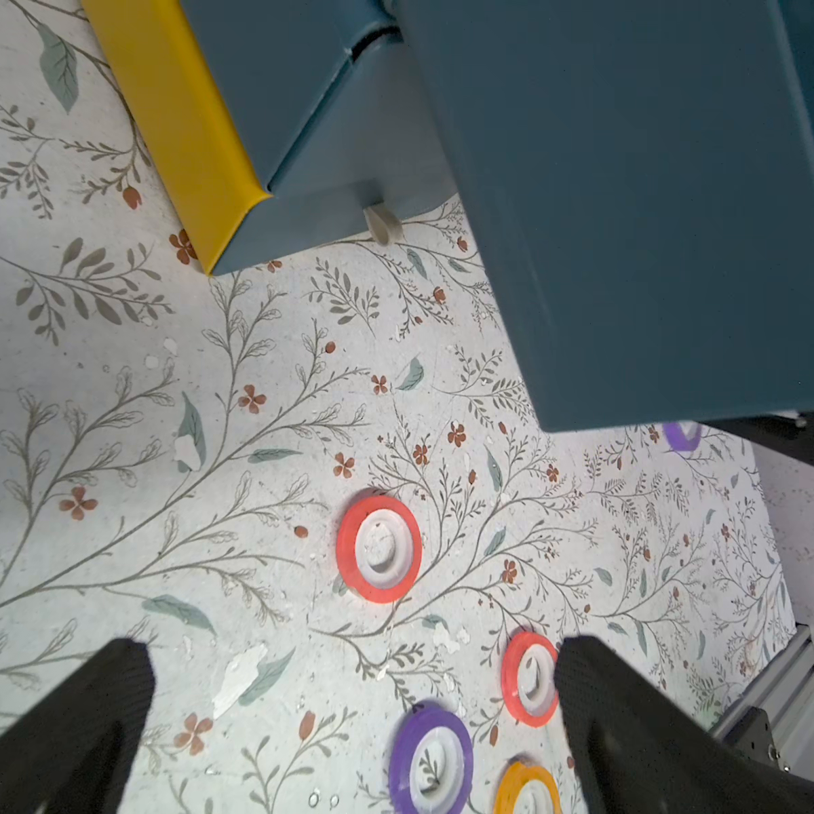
> Looking from the camera, on which side of the yellow strip at (x=142, y=29) would you fail to find the purple tape roll at (x=431, y=719), right or left?
left
> If a marble started at the yellow strip at (x=142, y=29) and rolled straight toward the left edge of the photo, would it cross the photo's centre line?
no
